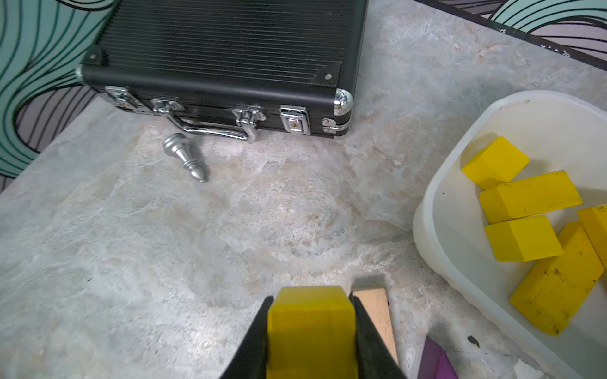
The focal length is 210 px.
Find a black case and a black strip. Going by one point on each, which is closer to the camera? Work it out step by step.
Black case: pixel (235, 65), depth ≈ 20.7 cm
Black strip: pixel (521, 36), depth ≈ 27.6 cm
Compare the depths: 20.7 < 27.6
Answer: black case
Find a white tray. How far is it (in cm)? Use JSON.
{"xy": [551, 124], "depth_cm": 17.4}
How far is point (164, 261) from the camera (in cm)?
22.2
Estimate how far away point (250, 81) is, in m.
0.199
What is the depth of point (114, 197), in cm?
25.0
